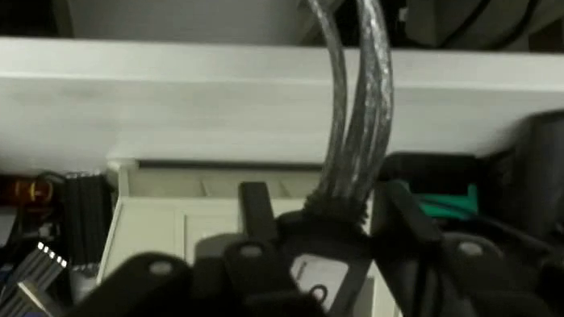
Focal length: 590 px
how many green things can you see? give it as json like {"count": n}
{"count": 1}
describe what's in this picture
a slightly blurry view of black gripper parts around a bundle of shiny grey cable-like strands, with a pale box below, a white ledge behind and dark clutter with metal pieces off to the left.
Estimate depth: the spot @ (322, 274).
Maybe 16 cm.
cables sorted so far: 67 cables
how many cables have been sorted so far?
67 cables have been sorted so far.
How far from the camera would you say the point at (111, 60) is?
It's 28 cm away.
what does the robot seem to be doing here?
it seems to be handling a bundle of grey cables over a pale box or tray.
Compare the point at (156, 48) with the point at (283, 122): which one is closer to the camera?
I'd say the point at (156, 48).
